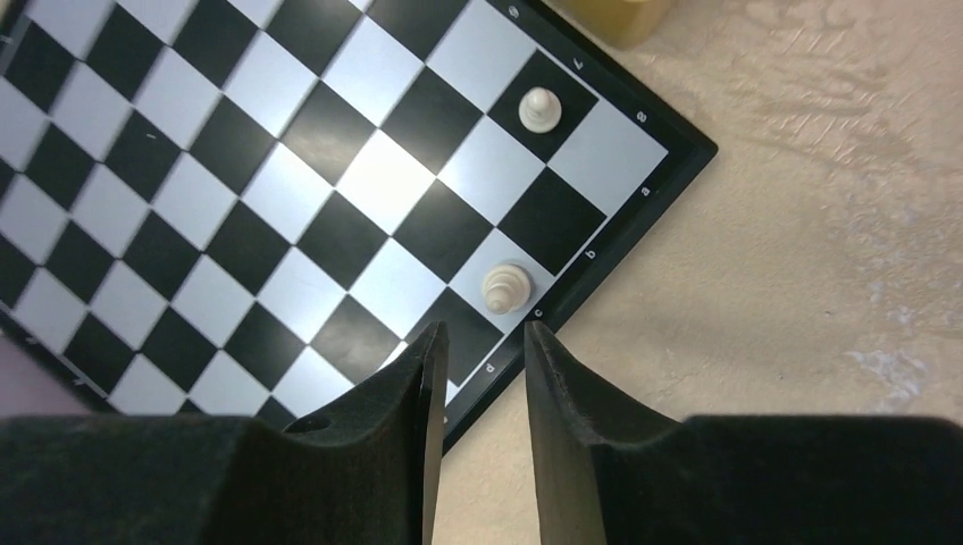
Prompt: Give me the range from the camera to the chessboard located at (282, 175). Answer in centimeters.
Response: 21.0 cm

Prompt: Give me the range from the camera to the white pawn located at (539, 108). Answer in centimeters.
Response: 18.4 cm

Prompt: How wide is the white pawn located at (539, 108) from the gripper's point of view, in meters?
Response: 0.016 m

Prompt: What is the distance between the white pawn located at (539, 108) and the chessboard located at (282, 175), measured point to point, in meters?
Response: 0.112 m

